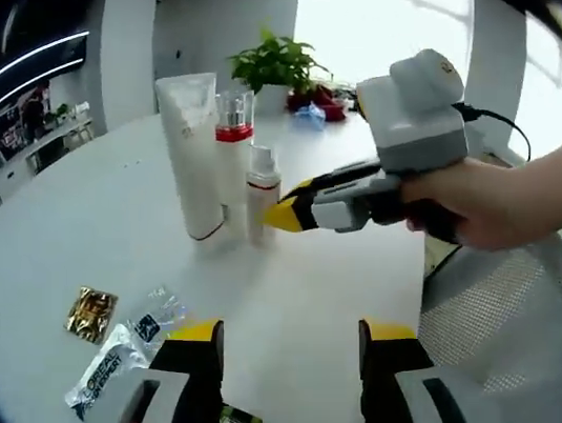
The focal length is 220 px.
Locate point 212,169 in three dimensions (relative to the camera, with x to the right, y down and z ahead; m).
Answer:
(-0.063, -0.039, 0.198)

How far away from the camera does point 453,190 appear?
0.108m

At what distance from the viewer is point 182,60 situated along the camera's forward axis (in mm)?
2279

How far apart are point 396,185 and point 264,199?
12.7 cm

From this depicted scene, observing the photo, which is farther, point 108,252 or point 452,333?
point 108,252

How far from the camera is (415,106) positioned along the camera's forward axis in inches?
4.01

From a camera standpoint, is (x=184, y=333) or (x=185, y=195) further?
(x=185, y=195)

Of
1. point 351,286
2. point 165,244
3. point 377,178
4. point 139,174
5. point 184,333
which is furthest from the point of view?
point 139,174

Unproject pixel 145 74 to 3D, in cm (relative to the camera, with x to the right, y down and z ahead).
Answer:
(-162.4, -168.4, 192.3)

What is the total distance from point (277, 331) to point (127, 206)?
312mm

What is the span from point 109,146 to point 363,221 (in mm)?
811

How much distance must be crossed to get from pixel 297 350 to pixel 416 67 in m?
0.222

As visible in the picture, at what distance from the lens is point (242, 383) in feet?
0.443

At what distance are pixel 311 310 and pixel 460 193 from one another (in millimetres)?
163

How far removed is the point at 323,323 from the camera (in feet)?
0.607

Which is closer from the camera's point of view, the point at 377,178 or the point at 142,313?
the point at 377,178

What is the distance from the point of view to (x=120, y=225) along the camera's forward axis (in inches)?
10.74

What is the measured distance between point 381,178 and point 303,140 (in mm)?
485

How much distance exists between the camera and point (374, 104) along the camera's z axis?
4.68 inches

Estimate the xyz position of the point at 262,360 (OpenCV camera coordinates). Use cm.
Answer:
(-1.6, 12.2, 15.3)

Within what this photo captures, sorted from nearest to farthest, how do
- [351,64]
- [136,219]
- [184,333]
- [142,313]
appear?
1. [184,333]
2. [142,313]
3. [136,219]
4. [351,64]

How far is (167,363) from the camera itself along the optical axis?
0.065 m

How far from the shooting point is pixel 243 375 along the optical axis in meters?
0.141
